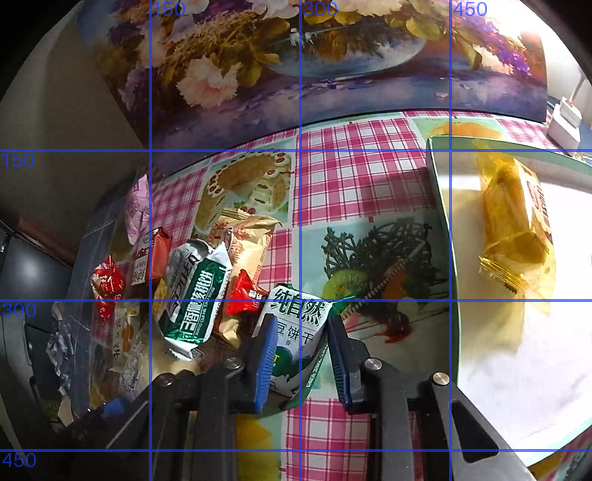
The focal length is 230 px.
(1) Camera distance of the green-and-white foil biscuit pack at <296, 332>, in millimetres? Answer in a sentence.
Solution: I'd estimate 115 mm.
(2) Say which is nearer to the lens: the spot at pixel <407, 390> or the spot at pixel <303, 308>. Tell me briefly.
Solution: the spot at pixel <407, 390>
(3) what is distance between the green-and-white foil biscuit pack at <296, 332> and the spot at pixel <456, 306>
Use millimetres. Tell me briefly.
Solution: Looks like 85 mm.
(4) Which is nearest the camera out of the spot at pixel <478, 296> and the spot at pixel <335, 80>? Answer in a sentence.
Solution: It's the spot at pixel <478, 296>.
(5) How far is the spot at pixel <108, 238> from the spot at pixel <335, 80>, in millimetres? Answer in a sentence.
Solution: They're about 462 mm apart.
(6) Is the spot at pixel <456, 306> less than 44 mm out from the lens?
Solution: no
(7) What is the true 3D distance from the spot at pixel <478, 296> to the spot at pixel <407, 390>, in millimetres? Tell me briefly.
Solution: Somewhere around 92 mm.
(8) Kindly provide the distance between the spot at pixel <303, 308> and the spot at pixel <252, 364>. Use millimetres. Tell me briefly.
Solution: approx 47 mm
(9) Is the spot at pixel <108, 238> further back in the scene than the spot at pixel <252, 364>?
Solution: yes
